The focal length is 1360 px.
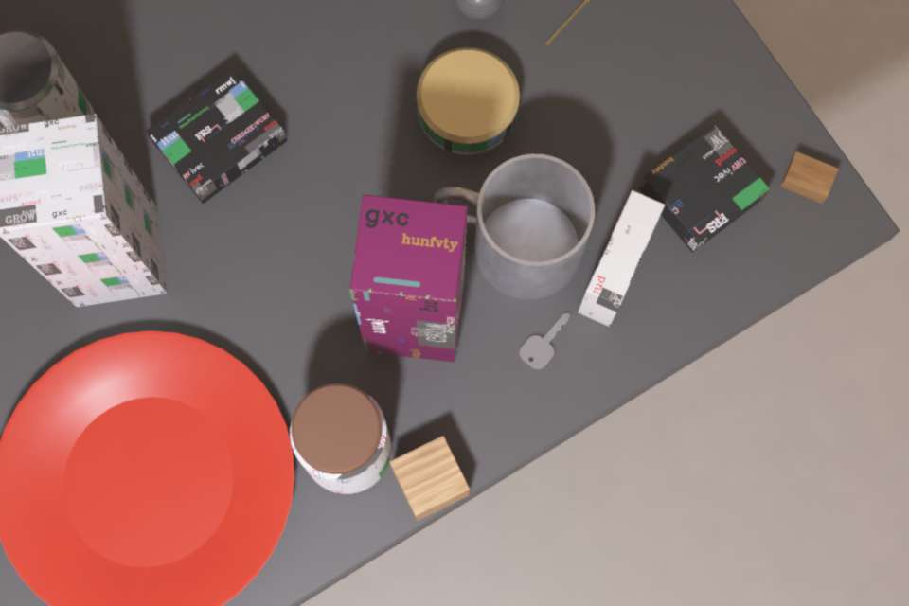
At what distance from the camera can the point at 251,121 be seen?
43.88 inches

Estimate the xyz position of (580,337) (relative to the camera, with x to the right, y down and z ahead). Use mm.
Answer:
(103, 28, 1101)

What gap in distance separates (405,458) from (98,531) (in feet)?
0.817

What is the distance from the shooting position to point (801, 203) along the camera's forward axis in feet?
3.709

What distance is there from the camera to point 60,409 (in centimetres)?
107.1

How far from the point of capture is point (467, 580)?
183.3 cm

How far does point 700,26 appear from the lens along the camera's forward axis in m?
1.170

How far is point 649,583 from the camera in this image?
6.015 ft

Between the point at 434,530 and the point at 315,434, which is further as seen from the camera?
the point at 434,530

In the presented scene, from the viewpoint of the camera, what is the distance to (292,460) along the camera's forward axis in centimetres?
105.2

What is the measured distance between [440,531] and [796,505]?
1.606 feet

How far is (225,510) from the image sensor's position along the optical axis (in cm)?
106.1

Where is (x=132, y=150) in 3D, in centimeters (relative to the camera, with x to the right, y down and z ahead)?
(-27.1, -12.8, 113.9)

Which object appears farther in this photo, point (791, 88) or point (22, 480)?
point (791, 88)

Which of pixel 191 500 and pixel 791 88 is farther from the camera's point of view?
pixel 791 88

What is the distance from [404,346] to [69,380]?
0.267 m

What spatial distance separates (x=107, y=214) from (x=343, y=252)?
248 millimetres
